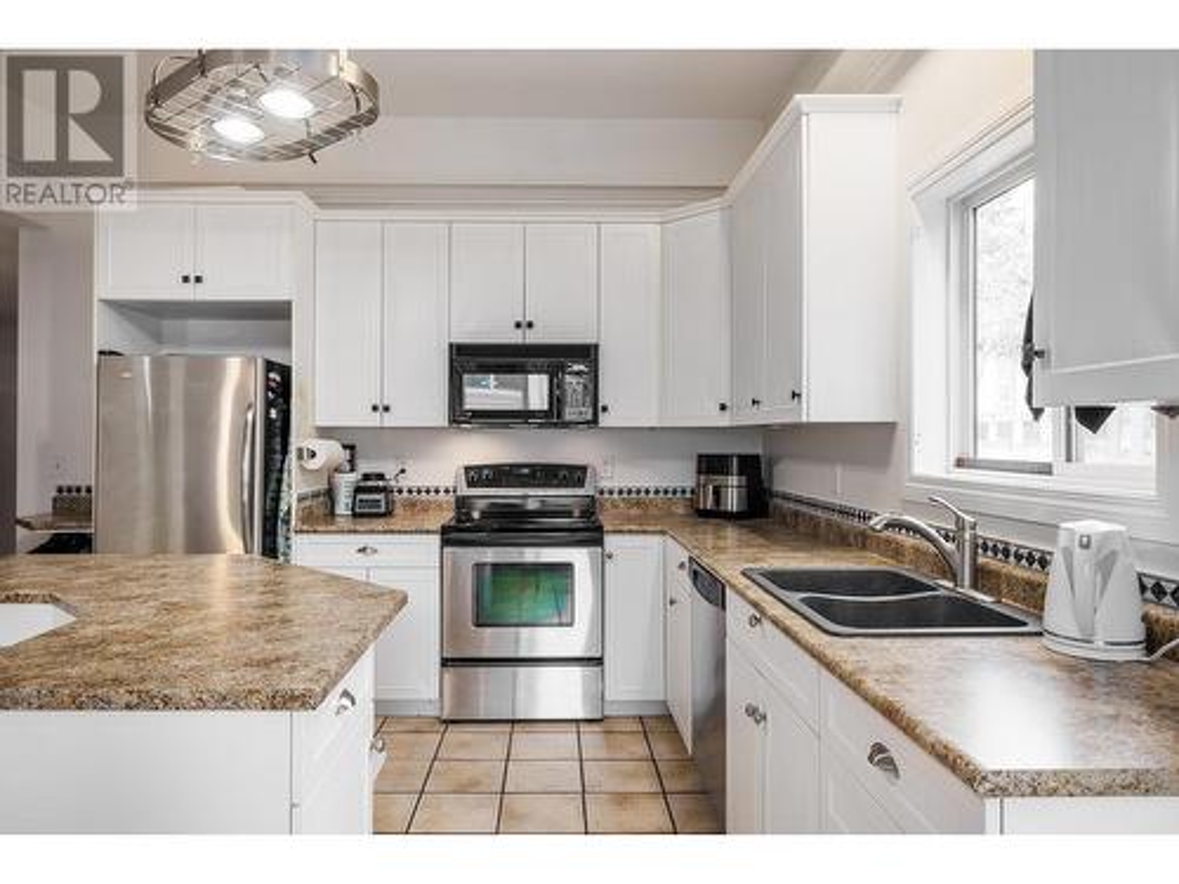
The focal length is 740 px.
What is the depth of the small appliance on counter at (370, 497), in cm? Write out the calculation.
Edge pixels: (372, 471), (372, 517)
Physical size ≈ 22.2 cm
Apparent size = 517 - 471 = 46 px
Distance from the camera = focal length × physical size / apparent size = 740 × 22.2 / 46 = 357.1 cm
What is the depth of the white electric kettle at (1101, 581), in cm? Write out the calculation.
Edge pixels: (1094, 520), (1094, 659)
Physical size ≈ 24.7 cm
Apparent size = 659 - 520 = 139 px
Distance from the camera = focal length × physical size / apparent size = 740 × 24.7 / 139 = 131.5 cm
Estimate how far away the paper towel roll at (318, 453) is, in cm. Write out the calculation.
Edge pixels: (295, 454), (346, 454)
Physical size ≈ 23.8 cm
Apparent size = 346 - 295 = 51 px
Distance from the camera = focal length × physical size / apparent size = 740 × 23.8 / 51 = 345.3 cm
